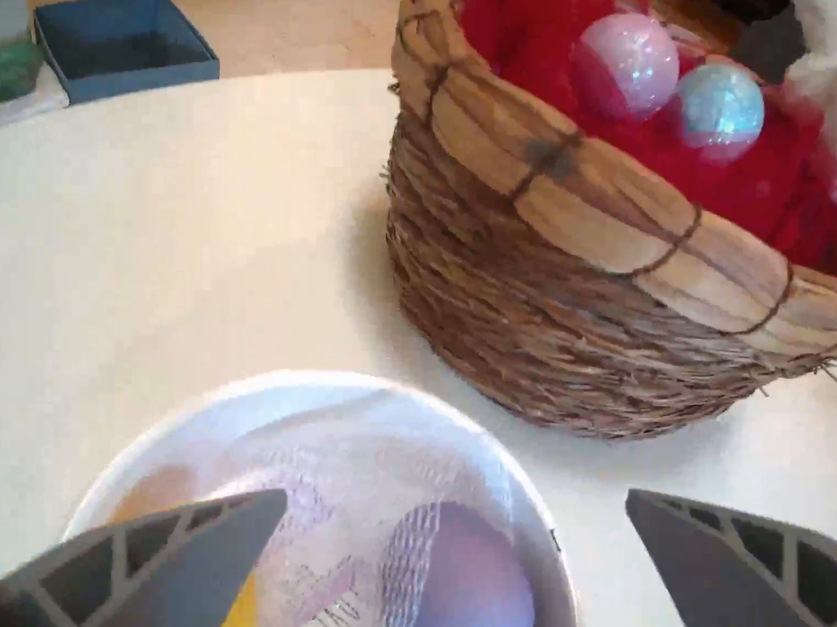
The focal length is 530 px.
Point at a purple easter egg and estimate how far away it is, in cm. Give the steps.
Position in the image: (468, 596)
Edges: (420, 587), (535, 607)
Apparent size = sqrt((535 - 420)^2 + (607 - 587)^2) = 117 px
Physical size: about 3.4 cm
Depth = focal length * physical size / apparent size = 530 * 3.4 / 117 = 15.4 cm
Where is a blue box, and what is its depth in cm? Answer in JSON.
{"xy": [129, 43], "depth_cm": 119.9}
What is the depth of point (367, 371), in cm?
23.2
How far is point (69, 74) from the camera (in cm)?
107.4
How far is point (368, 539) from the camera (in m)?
0.164
